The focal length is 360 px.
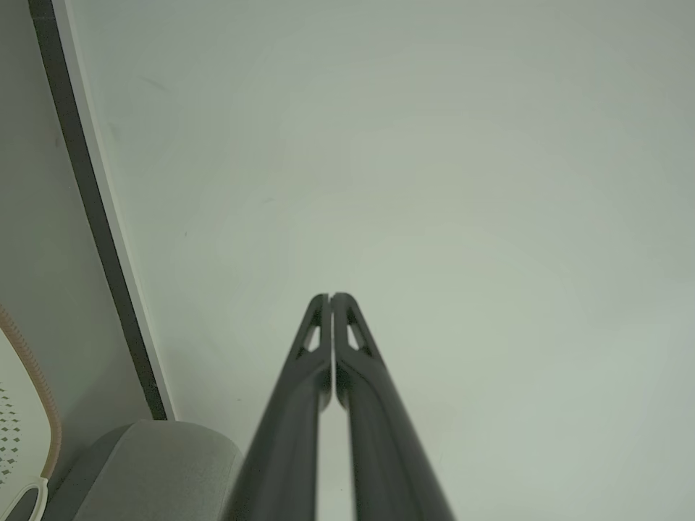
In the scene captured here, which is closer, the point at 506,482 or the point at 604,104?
the point at 604,104

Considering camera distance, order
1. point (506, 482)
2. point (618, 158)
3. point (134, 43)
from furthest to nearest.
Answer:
point (506, 482)
point (618, 158)
point (134, 43)

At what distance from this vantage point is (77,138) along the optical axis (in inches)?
24.25

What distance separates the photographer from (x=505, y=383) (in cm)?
91.5

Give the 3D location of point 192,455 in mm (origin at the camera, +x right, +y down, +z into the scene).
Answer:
(-287, 364, 617)

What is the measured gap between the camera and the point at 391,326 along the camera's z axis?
0.831 metres

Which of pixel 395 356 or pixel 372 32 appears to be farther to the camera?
pixel 395 356

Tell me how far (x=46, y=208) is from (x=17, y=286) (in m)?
0.149

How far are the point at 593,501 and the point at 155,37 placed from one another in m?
1.741

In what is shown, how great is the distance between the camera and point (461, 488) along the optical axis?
110.7cm

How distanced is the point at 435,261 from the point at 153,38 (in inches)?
25.97

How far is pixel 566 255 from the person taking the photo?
760mm

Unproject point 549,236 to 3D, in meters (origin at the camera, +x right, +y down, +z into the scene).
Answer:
(0.413, -0.049, 0.744)

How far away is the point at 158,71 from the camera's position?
0.588 meters

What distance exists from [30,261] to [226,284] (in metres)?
0.350

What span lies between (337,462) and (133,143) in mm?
987

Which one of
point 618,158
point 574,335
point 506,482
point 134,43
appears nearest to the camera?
point 134,43

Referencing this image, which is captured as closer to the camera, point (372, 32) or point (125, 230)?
point (372, 32)

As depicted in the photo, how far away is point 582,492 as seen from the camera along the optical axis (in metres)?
1.128

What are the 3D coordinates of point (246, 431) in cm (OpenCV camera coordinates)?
(-28.9, 49.3, 97.2)

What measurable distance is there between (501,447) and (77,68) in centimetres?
134.7

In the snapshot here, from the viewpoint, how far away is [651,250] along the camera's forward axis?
0.755 m

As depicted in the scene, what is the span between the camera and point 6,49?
49.3 centimetres
